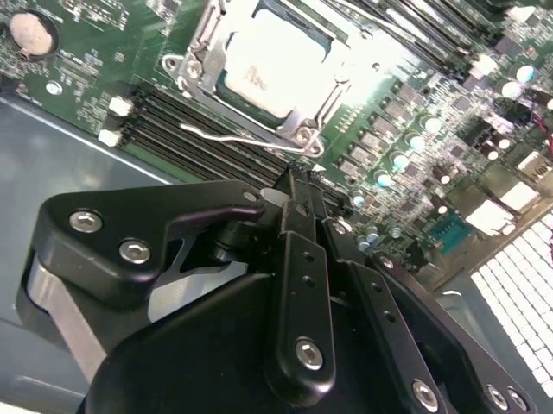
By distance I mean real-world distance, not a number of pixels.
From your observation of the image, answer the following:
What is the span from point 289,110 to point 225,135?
0.04 metres

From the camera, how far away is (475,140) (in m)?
0.19

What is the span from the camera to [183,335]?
6.2 cm

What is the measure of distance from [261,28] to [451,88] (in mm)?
107

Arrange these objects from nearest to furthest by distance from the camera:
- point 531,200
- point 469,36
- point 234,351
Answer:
point 234,351 < point 469,36 < point 531,200

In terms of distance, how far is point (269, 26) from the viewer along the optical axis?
0.17 metres

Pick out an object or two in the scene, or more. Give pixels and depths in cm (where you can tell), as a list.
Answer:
- cpu cover [333,72]: 17.7 cm
- thin wire locking lever [238,137]

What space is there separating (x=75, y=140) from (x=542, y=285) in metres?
0.26

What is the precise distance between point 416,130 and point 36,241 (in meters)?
0.19

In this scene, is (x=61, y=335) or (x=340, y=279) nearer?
(x=61, y=335)

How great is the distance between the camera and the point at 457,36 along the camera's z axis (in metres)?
0.17

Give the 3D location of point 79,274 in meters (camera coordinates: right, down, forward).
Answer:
(-0.038, 0.014, 0.066)

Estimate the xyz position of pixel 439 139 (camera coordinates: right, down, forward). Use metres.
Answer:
(0.097, -0.039, 0.201)

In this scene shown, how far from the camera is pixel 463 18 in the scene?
0.544 ft

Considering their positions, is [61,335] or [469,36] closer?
[61,335]

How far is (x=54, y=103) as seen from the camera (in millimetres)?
196

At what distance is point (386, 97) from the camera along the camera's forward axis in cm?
18.7

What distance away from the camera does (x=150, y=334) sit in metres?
0.06
